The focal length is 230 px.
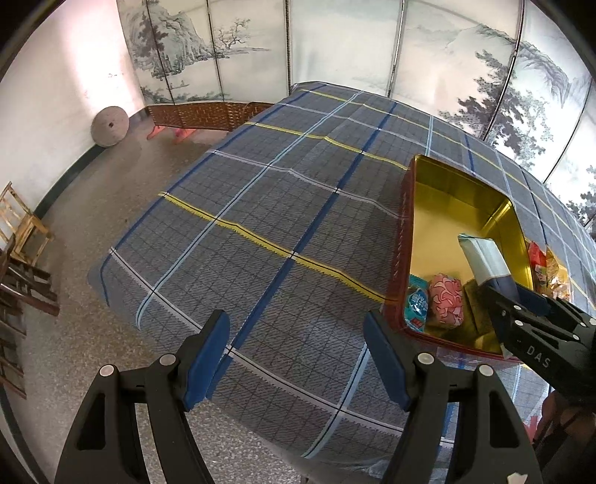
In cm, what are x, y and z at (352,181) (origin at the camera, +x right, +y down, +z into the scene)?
(7.3, -9.4, 28.6)

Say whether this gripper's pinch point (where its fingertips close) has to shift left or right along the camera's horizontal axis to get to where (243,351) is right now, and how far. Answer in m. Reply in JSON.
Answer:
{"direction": "left", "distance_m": 0.044}

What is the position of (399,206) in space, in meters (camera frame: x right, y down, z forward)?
(0.128, -0.059, 0.264)

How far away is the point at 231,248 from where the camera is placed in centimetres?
23.0

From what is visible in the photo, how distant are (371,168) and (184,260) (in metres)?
0.273

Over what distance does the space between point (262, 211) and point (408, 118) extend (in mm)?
429

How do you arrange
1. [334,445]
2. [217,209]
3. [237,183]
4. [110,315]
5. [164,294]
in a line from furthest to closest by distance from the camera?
1. [110,315]
2. [237,183]
3. [217,209]
4. [164,294]
5. [334,445]

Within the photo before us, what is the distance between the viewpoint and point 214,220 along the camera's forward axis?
252 mm

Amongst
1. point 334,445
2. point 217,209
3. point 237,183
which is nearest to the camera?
point 334,445

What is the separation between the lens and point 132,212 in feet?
3.778

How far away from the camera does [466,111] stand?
64.7cm

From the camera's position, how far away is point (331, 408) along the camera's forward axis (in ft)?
0.484

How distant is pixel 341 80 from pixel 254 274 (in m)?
1.070

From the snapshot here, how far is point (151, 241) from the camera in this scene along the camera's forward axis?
236mm

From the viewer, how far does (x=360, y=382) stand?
0.525ft

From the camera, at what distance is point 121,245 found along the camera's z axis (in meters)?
0.231

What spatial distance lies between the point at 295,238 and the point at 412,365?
0.605ft

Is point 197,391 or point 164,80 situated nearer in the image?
point 197,391

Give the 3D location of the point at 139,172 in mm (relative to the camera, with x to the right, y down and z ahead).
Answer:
(-1184, -605, 1356)

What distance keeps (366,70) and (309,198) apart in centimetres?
94.5

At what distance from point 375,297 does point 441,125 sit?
0.514m

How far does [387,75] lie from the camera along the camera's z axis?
0.734 meters

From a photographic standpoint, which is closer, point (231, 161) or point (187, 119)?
point (231, 161)

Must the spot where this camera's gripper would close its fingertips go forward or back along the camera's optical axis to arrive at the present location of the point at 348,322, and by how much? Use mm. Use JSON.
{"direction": "forward", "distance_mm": 59}

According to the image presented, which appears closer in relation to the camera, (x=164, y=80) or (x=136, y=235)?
(x=136, y=235)

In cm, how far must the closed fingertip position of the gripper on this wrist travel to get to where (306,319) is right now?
6.5

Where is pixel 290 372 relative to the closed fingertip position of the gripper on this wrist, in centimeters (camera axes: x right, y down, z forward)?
(-0.5, 6.0, 3.5)
